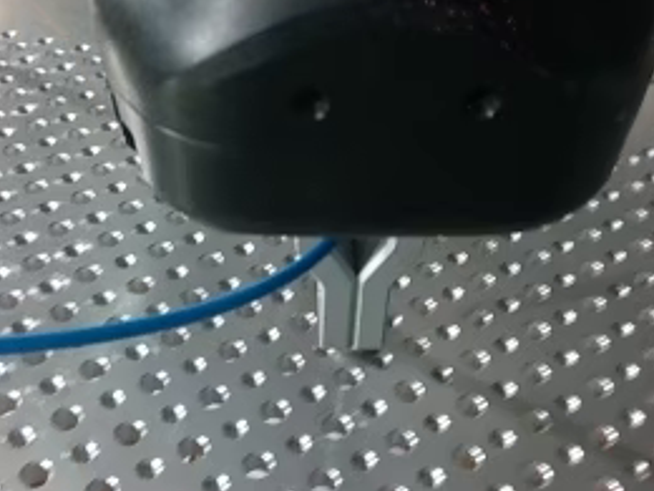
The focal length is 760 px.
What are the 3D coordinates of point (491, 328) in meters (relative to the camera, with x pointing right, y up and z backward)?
(0.058, -0.029, -0.273)

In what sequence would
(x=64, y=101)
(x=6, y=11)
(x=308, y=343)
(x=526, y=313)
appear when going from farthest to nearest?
(x=6, y=11), (x=64, y=101), (x=526, y=313), (x=308, y=343)

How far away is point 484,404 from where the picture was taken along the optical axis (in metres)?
0.247

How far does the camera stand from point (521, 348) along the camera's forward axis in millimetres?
266

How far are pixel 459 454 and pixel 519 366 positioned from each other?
0.044m

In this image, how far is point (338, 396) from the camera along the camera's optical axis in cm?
24.4

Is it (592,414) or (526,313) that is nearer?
(592,414)

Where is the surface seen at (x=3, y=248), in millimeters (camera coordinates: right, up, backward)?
(-120, -1, -279)

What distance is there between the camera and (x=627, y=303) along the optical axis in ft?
0.948

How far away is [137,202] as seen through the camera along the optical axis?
306mm

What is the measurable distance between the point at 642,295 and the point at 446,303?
0.076 m

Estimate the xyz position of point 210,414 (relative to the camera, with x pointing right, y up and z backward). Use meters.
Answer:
(-0.036, -0.052, -0.234)

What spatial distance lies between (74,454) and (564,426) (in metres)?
0.151

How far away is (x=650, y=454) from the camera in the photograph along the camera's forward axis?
239mm

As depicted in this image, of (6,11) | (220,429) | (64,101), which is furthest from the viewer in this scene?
(6,11)

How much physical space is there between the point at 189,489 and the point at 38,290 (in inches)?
3.81

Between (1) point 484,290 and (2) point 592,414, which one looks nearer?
(2) point 592,414

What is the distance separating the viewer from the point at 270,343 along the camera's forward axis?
0.258 meters

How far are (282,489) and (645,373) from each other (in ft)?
0.431

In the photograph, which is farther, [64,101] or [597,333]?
[64,101]

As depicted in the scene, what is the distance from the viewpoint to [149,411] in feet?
0.762

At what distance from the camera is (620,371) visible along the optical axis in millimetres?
263

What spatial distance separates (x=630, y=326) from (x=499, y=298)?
0.046 metres
